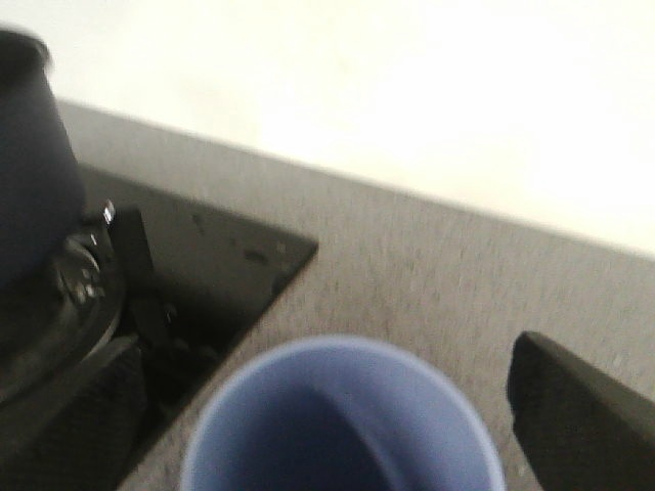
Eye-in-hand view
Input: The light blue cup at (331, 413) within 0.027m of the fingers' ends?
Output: nope
